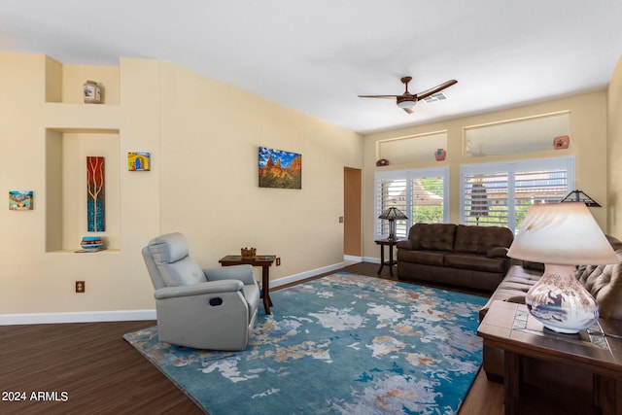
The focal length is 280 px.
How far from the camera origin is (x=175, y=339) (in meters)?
2.45

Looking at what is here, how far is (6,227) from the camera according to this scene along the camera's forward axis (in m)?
3.05

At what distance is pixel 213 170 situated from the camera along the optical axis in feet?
12.4

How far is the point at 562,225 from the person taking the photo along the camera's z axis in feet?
4.72

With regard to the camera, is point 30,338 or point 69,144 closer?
point 30,338

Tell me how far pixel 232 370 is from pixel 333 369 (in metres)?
0.79

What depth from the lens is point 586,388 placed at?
1.78 metres

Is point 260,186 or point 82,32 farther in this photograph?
point 260,186

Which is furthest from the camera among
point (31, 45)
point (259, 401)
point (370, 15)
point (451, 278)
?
point (451, 278)

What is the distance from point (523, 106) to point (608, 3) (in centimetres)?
260

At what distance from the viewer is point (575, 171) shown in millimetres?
4238

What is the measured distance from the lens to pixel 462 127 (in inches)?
206

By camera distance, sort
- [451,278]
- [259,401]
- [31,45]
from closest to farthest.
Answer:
[259,401] → [31,45] → [451,278]

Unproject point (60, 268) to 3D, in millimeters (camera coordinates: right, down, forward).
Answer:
(-2783, 681, 3127)

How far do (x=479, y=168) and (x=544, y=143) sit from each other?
3.20 ft

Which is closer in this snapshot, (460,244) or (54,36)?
(54,36)

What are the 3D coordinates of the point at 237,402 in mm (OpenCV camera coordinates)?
(-478, 1271, 1830)

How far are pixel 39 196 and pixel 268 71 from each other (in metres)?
2.96

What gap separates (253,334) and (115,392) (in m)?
1.16

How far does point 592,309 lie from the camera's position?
1440 mm

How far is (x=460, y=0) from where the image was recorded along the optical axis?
2.26 m

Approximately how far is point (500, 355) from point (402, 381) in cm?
71

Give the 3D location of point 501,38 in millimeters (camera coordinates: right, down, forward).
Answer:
(1867, -1662, 2764)
